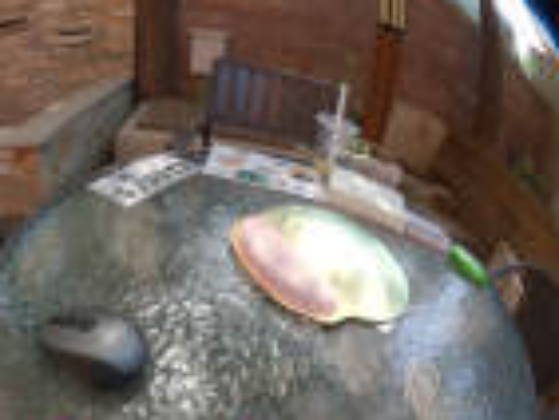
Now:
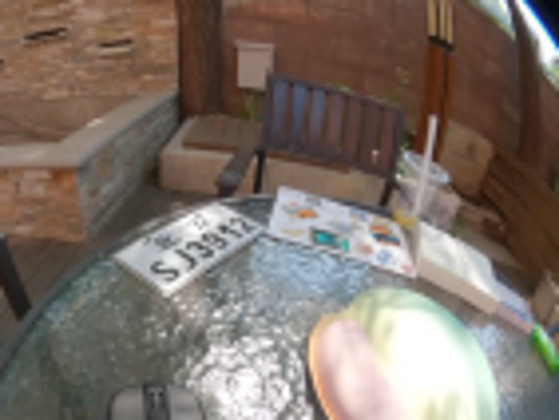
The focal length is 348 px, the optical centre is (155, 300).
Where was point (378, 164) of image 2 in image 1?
[314, 135]
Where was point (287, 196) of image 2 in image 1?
[221, 149]
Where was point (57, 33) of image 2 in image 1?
[19, 22]
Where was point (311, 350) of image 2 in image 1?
[233, 234]
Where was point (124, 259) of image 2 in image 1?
[93, 187]
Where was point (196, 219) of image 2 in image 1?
[146, 163]
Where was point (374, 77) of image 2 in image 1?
[325, 62]
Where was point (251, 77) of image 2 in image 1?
[203, 62]
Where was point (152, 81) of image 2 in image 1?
[108, 68]
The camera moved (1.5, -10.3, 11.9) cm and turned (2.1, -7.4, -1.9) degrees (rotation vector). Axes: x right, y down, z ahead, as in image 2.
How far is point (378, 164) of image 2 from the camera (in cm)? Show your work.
Same point in image 1: (314, 135)
Lens distortion: too large to triangulate
Estimated depth ≈ 88.6 cm
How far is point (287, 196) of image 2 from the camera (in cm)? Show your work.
Same point in image 1: (221, 149)
Lens distortion: too large to triangulate
Estimated depth ≈ 48.5 cm
